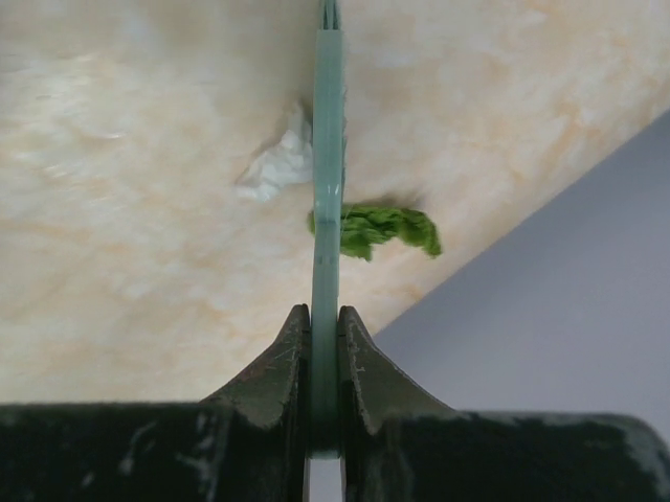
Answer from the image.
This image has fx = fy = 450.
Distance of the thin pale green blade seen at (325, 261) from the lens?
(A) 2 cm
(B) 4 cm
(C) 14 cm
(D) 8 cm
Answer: C
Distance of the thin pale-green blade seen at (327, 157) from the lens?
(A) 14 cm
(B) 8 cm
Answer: A
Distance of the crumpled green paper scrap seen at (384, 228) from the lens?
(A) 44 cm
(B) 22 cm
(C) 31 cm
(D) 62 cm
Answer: C
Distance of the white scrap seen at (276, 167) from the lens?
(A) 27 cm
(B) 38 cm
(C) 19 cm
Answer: A
